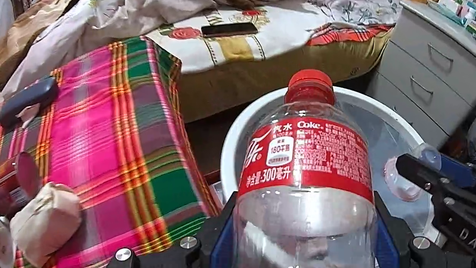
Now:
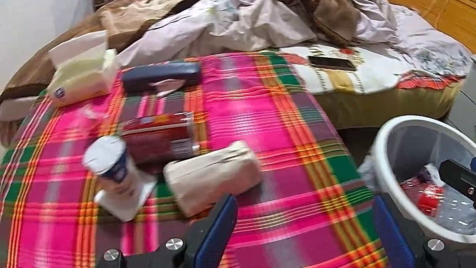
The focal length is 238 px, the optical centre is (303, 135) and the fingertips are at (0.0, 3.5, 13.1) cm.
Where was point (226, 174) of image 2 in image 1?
[40, 227]
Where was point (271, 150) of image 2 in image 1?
[97, 177]
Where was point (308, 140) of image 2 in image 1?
[135, 155]
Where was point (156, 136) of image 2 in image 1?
[2, 189]
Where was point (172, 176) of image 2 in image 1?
[13, 232]
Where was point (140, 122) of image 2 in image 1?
out of view
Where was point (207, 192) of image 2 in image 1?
[36, 247]
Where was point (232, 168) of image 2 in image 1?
[43, 220]
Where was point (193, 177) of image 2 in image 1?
[24, 232]
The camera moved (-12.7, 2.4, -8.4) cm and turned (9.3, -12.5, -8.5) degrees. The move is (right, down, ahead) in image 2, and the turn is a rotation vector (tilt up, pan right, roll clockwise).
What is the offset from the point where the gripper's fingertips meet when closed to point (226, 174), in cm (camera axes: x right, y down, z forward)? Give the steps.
In image 1: (40, 227)
Lens distortion: too large to triangulate
Estimated depth ≈ 20.1 cm
Right of the camera ≈ -6.9 cm
Down from the camera ≈ 3.4 cm
Offset = (right, down, depth) − fingertips = (-6.9, 3.4, 20.1) − (0.0, 3.5, 13.1) = (-6.9, -0.1, 7.0) cm
Between the fingers? no
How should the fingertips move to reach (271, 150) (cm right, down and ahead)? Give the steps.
In image 1: (97, 177)
Lens distortion: too large to triangulate
Estimated depth ≈ 27.6 cm
Right of the camera = (x − centre x) × depth / focal length = (271 − 303) × 27.6 / 238 = -3.7 cm
Down from the camera = (y − centre y) × depth / focal length = (150 − 135) × 27.6 / 238 = 1.7 cm
Offset = (right, down, depth) − fingertips = (-3.7, 1.7, 27.6) − (0.0, 3.5, 13.1) = (-3.7, -1.8, 14.5) cm
Between the fingers? no
